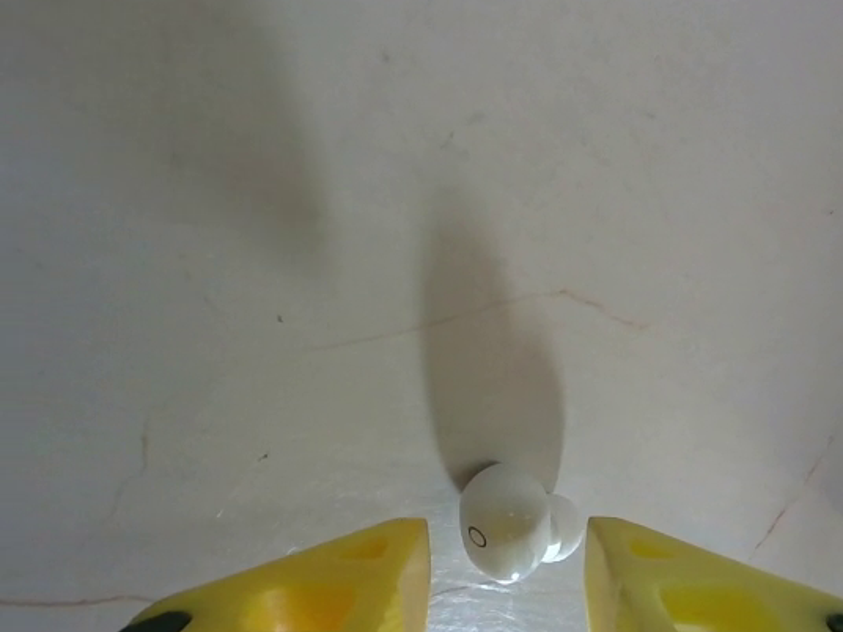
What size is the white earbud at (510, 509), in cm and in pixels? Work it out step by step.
True span ≈ 1.8 cm
Edge pixels: (489, 467), (538, 564)
Span in the image = √((538 - 489)² + (564 - 467)²) = 109 px
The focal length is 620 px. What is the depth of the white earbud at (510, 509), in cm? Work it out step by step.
Depth = focal length × true span / span in the image = 620 × 1.8 / 109 = 10.2 cm
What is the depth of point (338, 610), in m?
0.07
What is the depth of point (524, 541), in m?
0.10
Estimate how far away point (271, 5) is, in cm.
6.4
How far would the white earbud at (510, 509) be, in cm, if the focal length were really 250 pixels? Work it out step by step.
Depth = focal length × true span / span in the image = 250 × 1.8 / 109 = 4.1 cm
